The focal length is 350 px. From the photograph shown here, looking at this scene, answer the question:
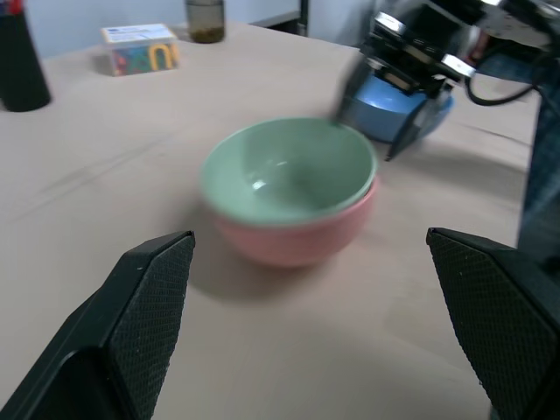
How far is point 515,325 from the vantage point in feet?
0.21

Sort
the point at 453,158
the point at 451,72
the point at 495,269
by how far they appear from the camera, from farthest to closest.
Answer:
the point at 453,158, the point at 451,72, the point at 495,269

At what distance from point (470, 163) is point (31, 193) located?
1.565 feet

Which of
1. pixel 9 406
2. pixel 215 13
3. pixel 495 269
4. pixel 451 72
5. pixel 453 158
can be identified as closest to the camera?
pixel 9 406

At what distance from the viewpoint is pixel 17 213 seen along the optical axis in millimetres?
325

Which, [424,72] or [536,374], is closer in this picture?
[536,374]

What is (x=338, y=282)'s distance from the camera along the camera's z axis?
26.5 centimetres

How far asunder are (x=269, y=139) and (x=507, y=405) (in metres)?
0.27

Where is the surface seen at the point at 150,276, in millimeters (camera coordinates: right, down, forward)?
(-27, 13, 71)

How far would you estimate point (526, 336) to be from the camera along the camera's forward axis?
0.06 m

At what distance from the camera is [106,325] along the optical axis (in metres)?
0.06

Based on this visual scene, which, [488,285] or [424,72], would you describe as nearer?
[488,285]

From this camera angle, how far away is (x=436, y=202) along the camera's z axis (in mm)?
340

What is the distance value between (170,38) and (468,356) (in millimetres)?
649

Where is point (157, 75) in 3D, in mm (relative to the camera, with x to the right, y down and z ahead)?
(-211, -232, 588)

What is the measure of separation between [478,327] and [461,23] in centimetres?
26.0

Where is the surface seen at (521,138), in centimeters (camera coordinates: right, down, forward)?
(31.5, -9.5, 44.8)

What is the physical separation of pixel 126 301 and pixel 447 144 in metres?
0.45

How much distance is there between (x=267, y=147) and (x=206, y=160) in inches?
2.54

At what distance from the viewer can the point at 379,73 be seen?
0.30m

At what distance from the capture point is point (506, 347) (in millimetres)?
67

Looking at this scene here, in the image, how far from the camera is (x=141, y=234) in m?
0.30

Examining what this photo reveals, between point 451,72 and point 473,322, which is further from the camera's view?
point 451,72
